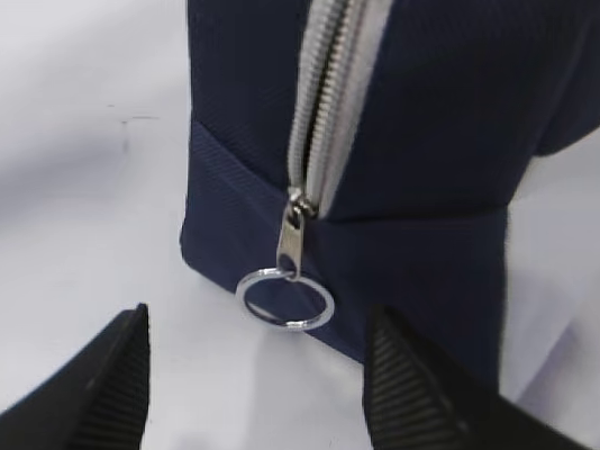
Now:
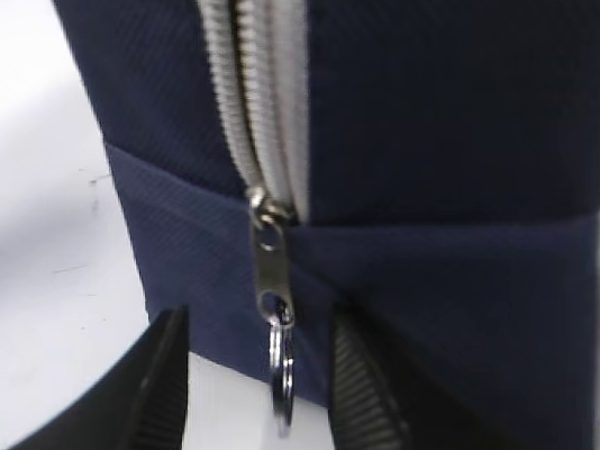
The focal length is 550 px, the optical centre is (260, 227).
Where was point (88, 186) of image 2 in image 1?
[119, 125]
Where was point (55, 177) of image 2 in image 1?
[89, 110]
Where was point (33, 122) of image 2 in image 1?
[67, 53]
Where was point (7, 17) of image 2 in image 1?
out of view
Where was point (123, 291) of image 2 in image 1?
[149, 223]
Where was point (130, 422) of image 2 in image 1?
on the gripper
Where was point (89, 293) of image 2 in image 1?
[120, 219]
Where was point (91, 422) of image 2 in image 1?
on the gripper
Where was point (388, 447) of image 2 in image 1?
on the gripper
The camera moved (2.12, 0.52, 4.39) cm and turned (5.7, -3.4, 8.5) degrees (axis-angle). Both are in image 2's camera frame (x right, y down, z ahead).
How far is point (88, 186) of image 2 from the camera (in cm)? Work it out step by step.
Match in image 1: (119, 125)
Lens distortion: small
With the camera's turn undone = (119, 125) rotated by (-5.7, 3.4, -8.5) degrees = (145, 200)
Disparity in x = 145 - 88 = 57 px
Pixels from centre = 145 - 260 = -115 px
Depth = (focal length * move right - pixels from centre * move ahead) / disparity = (550 * 2.12 - (-115) * 4.39) / 57 = (1166 - (-504.85)) / 57 = 1670.85 / 57 = 29.3 cm
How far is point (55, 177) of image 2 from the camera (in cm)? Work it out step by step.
Match in image 1: (89, 110)
Lens distortion: small
With the camera's turn undone = (89, 110) rotated by (-5.7, 3.4, -8.5) degrees = (115, 191)
Disparity in x = 115 - 55 = 60 px
Pixels from centre = 115 - 260 = -145 px
Depth = (focal length * move right - pixels from centre * move ahead) / disparity = (550 * 2.12 - (-145) * 4.39) / 60 = (1166 - (-636.55)) / 60 = 1802.55 / 60 = 30.0 cm
